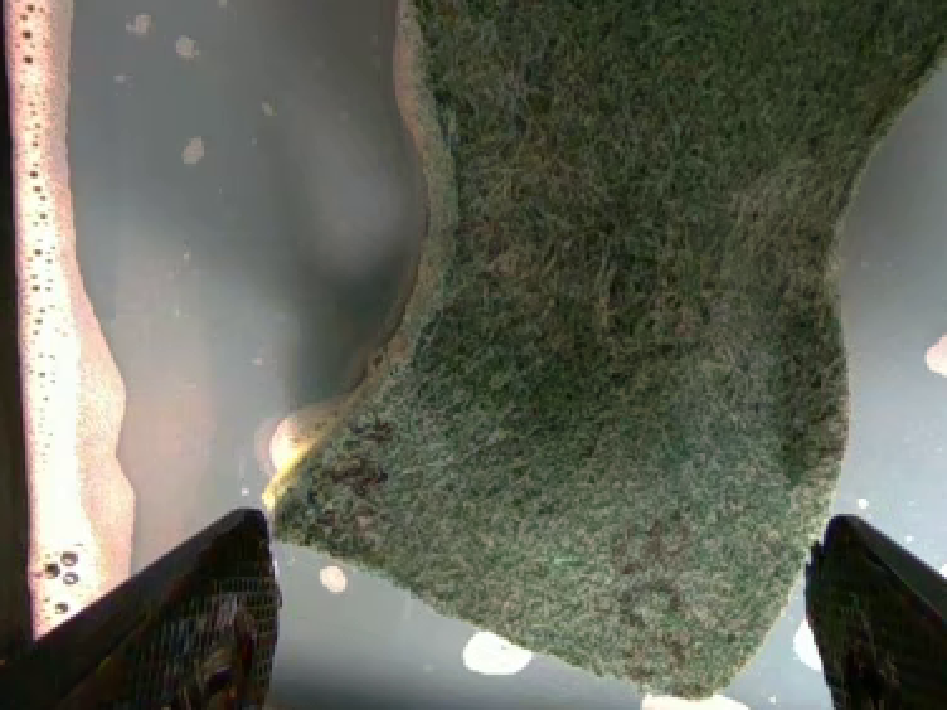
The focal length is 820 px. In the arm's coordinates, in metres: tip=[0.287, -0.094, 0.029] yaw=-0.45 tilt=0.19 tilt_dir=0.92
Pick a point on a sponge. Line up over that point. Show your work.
Sponge: at (666, 192)
Spot straight below the gripper: (535, 529)
Gap right in the image: about 0.014 m
Gap up in the image: about 0.041 m
Image right, in the arm's axes = (cos(yaw), sin(yaw)) = (cos(-0.45), sin(-0.45)) = (0.900, -0.435)
Image up, in the arm's axes = (-sin(yaw), cos(yaw)) = (0.435, 0.900)
Move = gap right * image right + gap up * image up = 0.014 * (0.900, -0.435) + 0.041 * (0.435, 0.900) = (0.030, 0.031) m
Target = tip + move = (0.287, -0.094) + (0.030, 0.031) = (0.317, -0.063) m
Distance to move = sqrt(0.030^2 + 0.031^2) = 0.043 m
Lined up before the move (within 0.02 m)? 0.043 >= 0.02, so no
